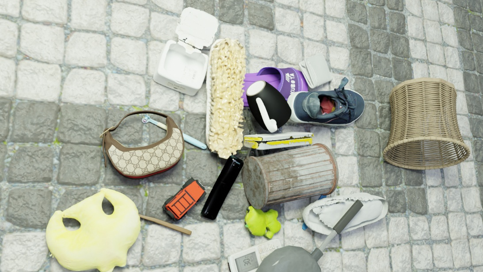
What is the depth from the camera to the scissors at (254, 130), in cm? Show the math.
Opposite edges: (245, 108), (246, 158)
True span parallel to the image plane ≈ 11.7 cm
Span in pixels = √((246 − 245)² + (158 − 108)²) = 50 px
Focal length ≈ 410 px
Depth = focal length × true span ÷ span in pixels = 410 × 11.7 ÷ 50 = 95.9 cm
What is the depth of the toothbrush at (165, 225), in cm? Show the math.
Opposite edges: (139, 214), (191, 233)
True span parallel to the image plane ≈ 11.7 cm
Span in pixels = √((191 − 139)² + (233 − 214)²) = 55 px
Depth = focal length × true span ÷ span in pixels = 410 × 11.7 ÷ 55 = 87.2 cm
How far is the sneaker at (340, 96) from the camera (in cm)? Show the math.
Opposite edges: (290, 119), (363, 97)
True span parallel to the image plane ≈ 19.7 cm
Span in pixels = √((363 − 290)² + (119 − 97)²) = 76 px
Depth = focal length × true span ÷ span in pixels = 410 × 19.7 ÷ 76 = 106.3 cm
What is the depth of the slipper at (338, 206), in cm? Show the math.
Opposite edges: (302, 219), (387, 206)
True span parallel to the image plane ≈ 22.3 cm
Span in pixels = √((387 − 302)² + (219 − 206)²) = 86 px
Depth = focal length × true span ÷ span in pixels = 410 × 22.3 ÷ 86 = 106.3 cm
